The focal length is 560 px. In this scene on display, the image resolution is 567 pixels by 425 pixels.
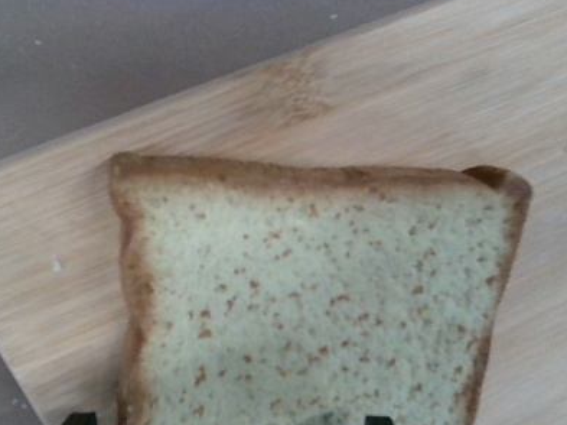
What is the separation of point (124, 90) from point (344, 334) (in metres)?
0.089

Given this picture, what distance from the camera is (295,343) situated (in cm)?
15.1

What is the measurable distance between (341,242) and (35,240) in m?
0.079

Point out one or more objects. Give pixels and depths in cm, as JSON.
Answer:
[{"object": "wooden cutting board", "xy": [411, 101], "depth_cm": 16.1}]

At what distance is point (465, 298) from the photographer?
0.535ft

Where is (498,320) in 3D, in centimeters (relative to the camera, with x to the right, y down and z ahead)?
(7.4, 3.7, 19.2)

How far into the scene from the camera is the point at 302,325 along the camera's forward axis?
0.150 metres

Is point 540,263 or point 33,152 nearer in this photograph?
point 33,152

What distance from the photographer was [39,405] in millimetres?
152

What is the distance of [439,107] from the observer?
0.164 meters

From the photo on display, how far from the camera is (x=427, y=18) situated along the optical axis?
0.157 meters

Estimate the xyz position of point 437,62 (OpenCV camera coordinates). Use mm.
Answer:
(44, -42, 161)

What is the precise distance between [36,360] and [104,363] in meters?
0.018

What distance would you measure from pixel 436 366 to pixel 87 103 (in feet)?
0.413

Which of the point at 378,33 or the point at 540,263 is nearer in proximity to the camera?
the point at 378,33

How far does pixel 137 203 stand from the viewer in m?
0.132

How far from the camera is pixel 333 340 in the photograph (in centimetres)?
15.4

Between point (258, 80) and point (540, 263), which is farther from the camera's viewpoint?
point (540, 263)
